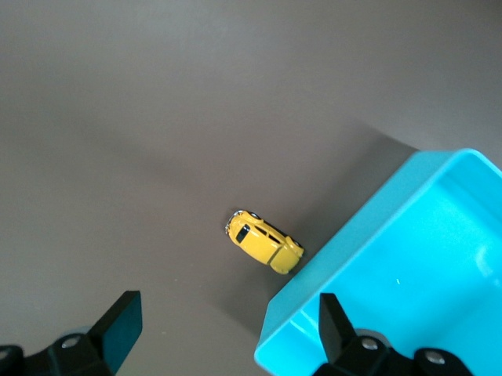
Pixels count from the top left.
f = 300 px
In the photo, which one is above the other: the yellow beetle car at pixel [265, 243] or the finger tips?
The yellow beetle car at pixel [265, 243].
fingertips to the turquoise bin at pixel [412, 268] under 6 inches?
No.
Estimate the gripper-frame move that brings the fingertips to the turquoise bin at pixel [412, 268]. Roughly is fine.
9 inches to the right; 3 inches down; 9 inches forward.
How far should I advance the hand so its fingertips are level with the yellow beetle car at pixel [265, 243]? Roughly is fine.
9 inches.
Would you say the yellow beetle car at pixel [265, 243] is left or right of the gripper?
Right.
